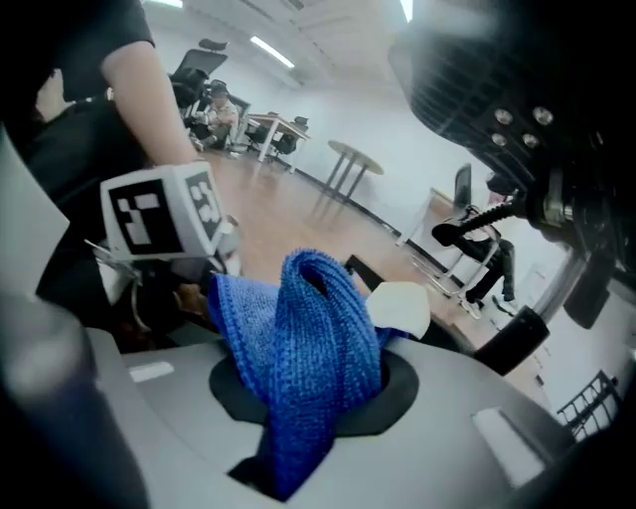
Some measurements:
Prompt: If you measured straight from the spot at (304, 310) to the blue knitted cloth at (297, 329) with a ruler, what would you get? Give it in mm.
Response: about 10 millimetres

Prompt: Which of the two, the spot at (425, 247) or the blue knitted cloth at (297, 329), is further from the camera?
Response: the spot at (425, 247)

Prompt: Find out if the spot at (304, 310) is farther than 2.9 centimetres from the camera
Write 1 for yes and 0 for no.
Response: 1

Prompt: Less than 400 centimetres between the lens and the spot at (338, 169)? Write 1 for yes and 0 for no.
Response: 1

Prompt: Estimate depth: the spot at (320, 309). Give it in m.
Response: about 0.069 metres

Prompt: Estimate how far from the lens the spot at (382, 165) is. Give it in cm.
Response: about 224.4 centimetres

